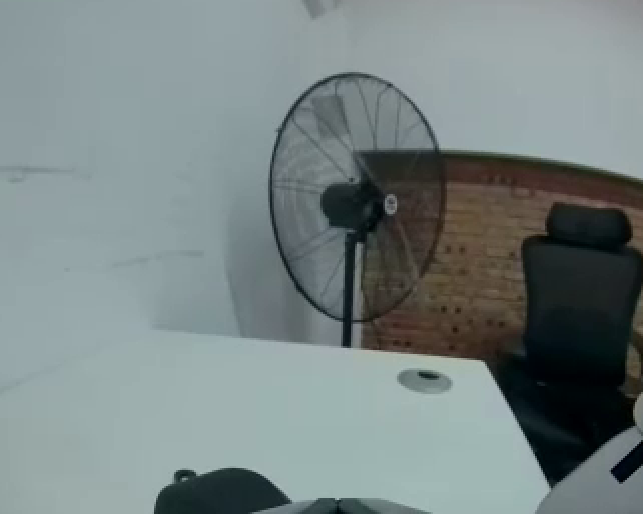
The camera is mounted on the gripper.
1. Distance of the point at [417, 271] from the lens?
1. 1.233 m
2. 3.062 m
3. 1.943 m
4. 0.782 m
1. 1.233 m
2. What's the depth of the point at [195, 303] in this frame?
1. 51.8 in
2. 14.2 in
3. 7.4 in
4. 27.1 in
4. 27.1 in
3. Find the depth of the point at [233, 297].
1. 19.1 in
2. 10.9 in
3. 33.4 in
3. 33.4 in
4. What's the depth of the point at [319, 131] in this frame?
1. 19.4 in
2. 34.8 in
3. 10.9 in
2. 34.8 in
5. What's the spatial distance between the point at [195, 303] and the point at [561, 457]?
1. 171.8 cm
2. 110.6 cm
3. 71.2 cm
2. 110.6 cm
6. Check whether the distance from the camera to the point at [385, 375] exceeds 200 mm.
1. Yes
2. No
1. Yes
